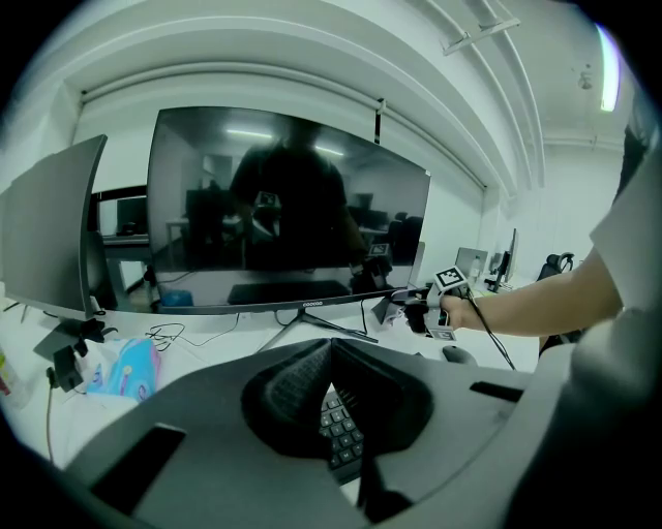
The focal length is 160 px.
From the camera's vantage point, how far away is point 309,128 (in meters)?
0.234

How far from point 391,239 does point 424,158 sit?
1.002m

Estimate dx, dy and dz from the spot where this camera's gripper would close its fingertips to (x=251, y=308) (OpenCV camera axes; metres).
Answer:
(-0.170, 0.042, 0.184)

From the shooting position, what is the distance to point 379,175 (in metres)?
0.319

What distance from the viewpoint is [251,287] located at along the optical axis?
0.281 metres

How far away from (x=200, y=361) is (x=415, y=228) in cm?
63.2

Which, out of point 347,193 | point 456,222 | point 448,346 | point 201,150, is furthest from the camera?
point 456,222

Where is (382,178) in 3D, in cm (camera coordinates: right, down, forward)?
(11.7, -19.2, 32.4)

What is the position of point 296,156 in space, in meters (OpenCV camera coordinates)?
(-0.061, -0.187, 0.243)

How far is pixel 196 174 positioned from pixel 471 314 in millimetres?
564

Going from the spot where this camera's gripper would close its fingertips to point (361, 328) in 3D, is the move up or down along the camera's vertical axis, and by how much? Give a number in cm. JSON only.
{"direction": "down", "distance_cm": 14.9}

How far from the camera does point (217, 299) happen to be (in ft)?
0.845

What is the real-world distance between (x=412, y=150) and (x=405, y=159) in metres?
0.789

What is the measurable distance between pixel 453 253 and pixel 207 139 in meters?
1.817

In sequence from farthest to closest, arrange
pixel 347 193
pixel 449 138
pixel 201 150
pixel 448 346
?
1. pixel 449 138
2. pixel 448 346
3. pixel 347 193
4. pixel 201 150

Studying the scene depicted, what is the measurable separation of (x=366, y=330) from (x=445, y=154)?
4.910 feet

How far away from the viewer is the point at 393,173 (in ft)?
1.093

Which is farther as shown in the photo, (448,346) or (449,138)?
(449,138)

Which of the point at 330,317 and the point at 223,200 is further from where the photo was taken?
the point at 330,317

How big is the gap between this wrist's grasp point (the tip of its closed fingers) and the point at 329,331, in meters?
0.342

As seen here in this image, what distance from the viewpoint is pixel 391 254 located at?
40.4cm

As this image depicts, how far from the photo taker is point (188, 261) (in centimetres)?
21.7

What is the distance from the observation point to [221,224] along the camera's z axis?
22.7 centimetres

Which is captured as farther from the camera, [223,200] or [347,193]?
[347,193]

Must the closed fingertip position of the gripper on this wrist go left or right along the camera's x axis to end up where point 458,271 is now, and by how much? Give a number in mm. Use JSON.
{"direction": "right", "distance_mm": 288}

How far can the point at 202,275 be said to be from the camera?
9.22 inches

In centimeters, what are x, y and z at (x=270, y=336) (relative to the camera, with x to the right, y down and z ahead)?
(-15.6, 19.3, 36.8)
